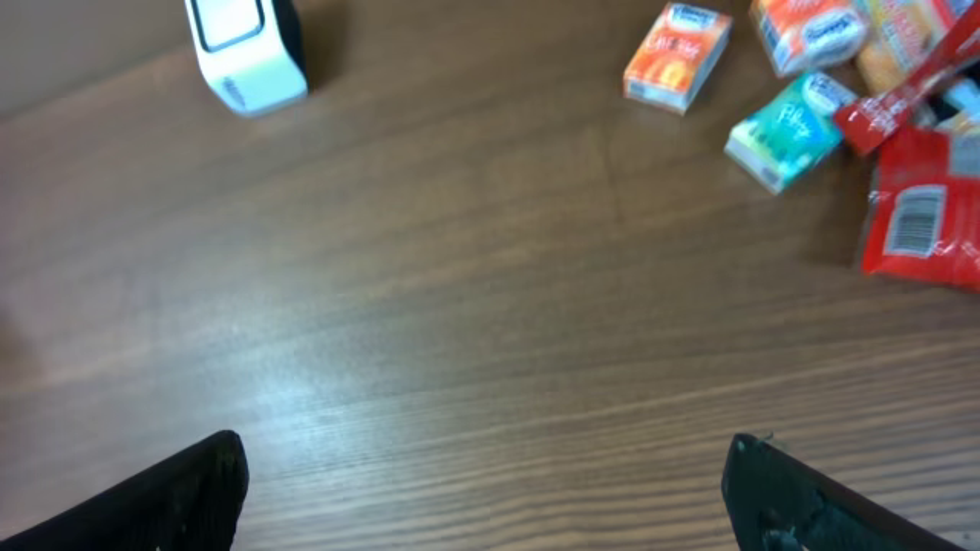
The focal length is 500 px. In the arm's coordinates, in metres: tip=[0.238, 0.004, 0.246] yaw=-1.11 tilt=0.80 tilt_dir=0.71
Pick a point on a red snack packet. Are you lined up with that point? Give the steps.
Red snack packet: pixel (924, 228)
Spot straight below the gripper: (581, 452)
Gap right in the picture ≈ 0.202 m
Gap up in the picture ≈ 0.121 m
Picture right, in the arm's axes = (cos(yaw), sin(yaw)) = (cos(-1.11), sin(-1.11)) = (0.445, -0.896)
Picture up, in the arm's axes = (-sin(yaw), cos(yaw)) = (0.896, 0.445)
Move = gap right · picture right + gap up · picture up = 0.202 · (0.445, -0.896) + 0.121 · (0.896, 0.445) = (0.198, -0.127) m
New position = tip + move = (0.238, 0.004) + (0.198, -0.127) = (0.436, -0.123) m
Length of the move = √(0.198² + (-0.127)²) = 0.235 m
Lined up (within 0.02 m)? 0.235 ≥ 0.02, so no
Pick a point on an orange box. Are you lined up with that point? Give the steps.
Orange box: pixel (682, 48)
Spot straight below the gripper: (581, 452)
Gap right in the picture ≈ 0.093 m
Gap up in the picture ≈ 0.286 m
Picture right, in the arm's axes = (cos(yaw), sin(yaw)) = (cos(-1.11), sin(-1.11)) = (0.445, -0.896)
Picture up, in the arm's axes = (-sin(yaw), cos(yaw)) = (0.896, 0.445)
Move = gap right · picture right + gap up · picture up = 0.093 · (0.445, -0.896) + 0.286 · (0.896, 0.445) = (0.298, 0.044) m
New position = tip + move = (0.238, 0.004) + (0.298, 0.044) = (0.536, 0.048) m
Length of the move = √(0.298² + 0.044²) = 0.301 m
Lined up (within 0.02 m)? 0.301 ≥ 0.02, so no
